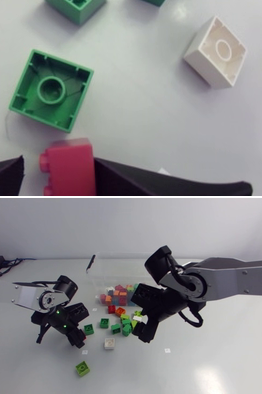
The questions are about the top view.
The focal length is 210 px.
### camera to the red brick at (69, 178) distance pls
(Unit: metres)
Roughly 0.083 m.

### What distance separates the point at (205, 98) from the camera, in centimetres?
The point at (205, 98) sits about 13.8 cm away.

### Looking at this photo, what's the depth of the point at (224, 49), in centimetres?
12.2 cm from the camera.

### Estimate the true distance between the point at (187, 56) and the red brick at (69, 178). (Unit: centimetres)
That's roughly 9.6 cm.

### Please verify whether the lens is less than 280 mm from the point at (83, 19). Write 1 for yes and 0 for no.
1

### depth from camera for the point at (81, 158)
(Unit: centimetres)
Estimated at 8.5 cm.

